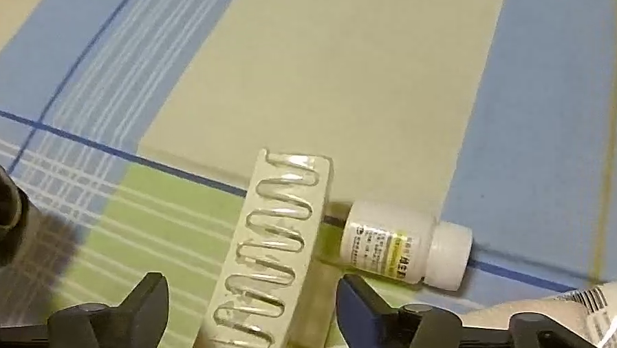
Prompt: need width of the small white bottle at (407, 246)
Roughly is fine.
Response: 3 centimetres

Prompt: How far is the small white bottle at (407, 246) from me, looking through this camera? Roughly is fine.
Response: 18 centimetres

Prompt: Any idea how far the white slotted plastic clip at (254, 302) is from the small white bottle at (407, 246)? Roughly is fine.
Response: 6 centimetres

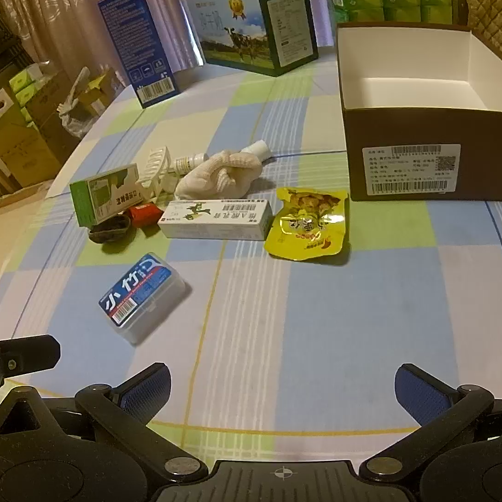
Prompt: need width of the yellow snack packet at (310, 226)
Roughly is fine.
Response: 8 centimetres

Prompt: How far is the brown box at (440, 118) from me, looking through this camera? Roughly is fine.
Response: 27 centimetres

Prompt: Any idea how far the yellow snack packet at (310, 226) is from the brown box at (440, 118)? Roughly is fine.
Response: 17 centimetres

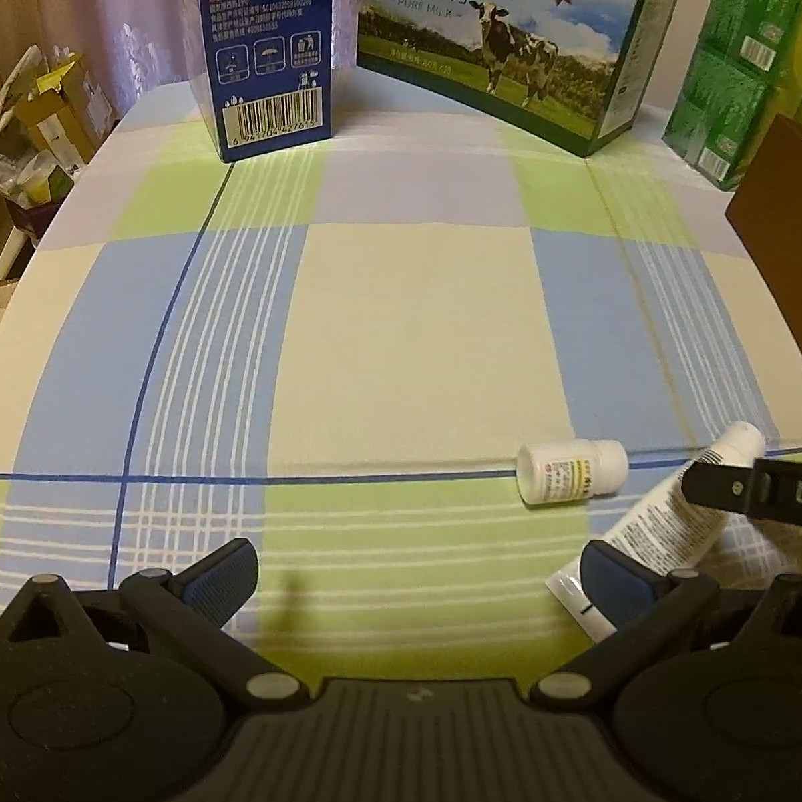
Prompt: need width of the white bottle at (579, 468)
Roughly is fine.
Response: 3 centimetres

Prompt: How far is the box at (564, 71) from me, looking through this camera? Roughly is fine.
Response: 32 centimetres

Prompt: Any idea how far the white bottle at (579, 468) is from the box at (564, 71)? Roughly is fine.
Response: 33 centimetres

